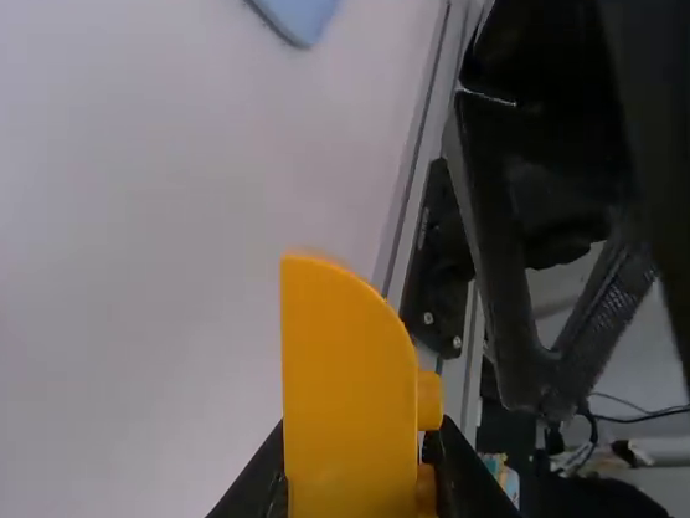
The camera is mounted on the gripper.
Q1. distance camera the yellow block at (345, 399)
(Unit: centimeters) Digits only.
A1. 6.7

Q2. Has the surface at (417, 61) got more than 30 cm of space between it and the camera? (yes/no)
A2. Yes

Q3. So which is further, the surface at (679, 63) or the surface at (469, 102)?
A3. surface at (469, 102)

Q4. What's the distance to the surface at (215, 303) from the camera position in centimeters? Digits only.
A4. 31.5

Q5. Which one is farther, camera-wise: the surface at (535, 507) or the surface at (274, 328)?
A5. surface at (535, 507)

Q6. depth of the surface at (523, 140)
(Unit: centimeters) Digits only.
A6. 12.0

